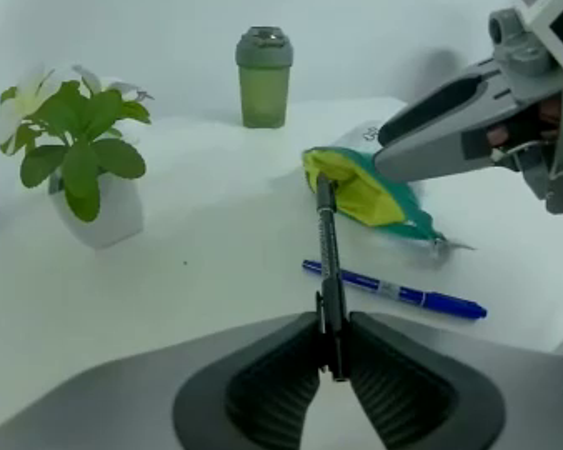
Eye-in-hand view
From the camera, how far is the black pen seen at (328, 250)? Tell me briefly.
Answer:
Approximately 5.4 in.
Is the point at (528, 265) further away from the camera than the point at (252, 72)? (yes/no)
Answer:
No.
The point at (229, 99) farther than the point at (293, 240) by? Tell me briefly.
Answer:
12.6 in more distance.
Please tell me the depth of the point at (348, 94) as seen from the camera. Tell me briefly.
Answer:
Depth: 24.9 in.
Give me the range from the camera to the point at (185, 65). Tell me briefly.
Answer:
I'd estimate 18.1 in.
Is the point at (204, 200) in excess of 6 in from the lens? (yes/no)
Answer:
Yes.
